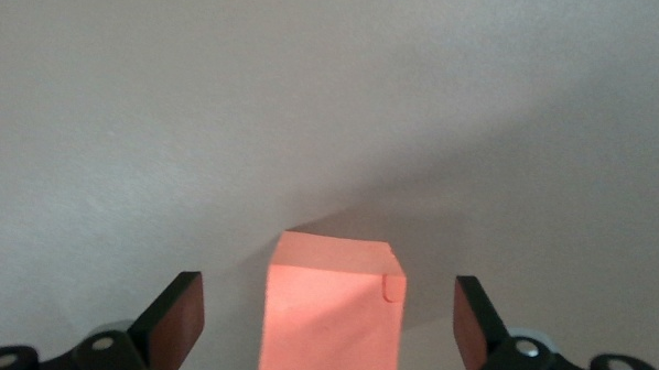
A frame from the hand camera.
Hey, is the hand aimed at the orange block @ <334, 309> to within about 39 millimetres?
Yes
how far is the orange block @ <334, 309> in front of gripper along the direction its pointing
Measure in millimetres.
24
